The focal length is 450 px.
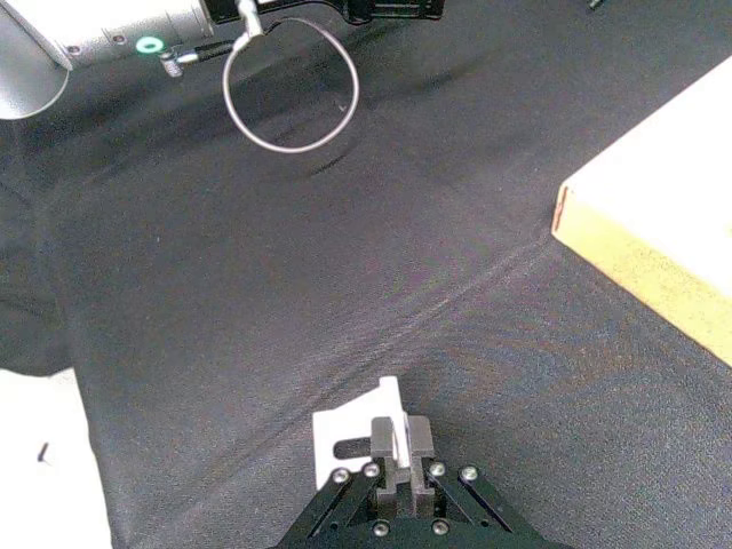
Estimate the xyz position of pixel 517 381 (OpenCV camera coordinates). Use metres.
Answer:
(0.071, 0.050, 0.210)

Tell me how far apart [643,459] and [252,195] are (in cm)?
26.1

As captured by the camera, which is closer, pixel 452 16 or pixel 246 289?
pixel 246 289

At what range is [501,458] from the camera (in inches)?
7.64

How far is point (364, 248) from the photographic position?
266mm

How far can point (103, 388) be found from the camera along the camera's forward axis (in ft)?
0.81

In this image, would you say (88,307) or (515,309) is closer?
(515,309)

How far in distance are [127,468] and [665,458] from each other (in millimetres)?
245

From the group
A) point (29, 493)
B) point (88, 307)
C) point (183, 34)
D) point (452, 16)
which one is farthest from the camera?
point (29, 493)

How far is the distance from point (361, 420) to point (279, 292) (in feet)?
0.38

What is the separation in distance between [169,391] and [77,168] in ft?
0.73

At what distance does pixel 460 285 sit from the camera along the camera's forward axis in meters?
0.24

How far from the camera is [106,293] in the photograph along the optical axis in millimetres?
282

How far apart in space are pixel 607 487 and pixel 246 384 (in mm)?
171

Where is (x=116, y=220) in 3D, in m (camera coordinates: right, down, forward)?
(-0.175, -0.039, 0.315)

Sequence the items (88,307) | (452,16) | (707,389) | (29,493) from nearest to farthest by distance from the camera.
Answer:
(707,389), (88,307), (452,16), (29,493)

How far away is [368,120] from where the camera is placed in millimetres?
325

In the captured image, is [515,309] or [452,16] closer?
[515,309]

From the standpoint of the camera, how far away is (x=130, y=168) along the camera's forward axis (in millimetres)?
341

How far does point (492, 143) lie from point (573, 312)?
0.13 m

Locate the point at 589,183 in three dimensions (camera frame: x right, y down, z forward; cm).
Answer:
(11.0, -4.5, 22.0)

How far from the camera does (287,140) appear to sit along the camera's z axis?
329mm

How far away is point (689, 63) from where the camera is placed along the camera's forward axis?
302 millimetres
